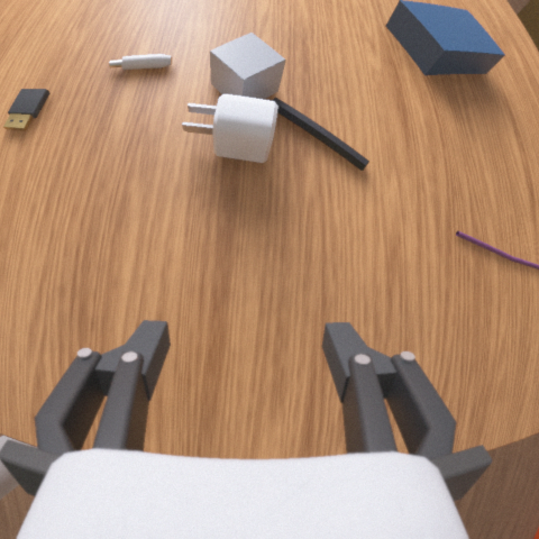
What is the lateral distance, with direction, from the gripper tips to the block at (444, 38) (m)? Right: 0.156 m.
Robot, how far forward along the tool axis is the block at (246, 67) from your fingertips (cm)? 8.6 cm.
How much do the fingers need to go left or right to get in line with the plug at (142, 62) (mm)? Left: 71 mm.
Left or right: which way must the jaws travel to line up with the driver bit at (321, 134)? Right.
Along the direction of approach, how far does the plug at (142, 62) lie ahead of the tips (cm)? 11.7 cm.
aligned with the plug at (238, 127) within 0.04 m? Nope.
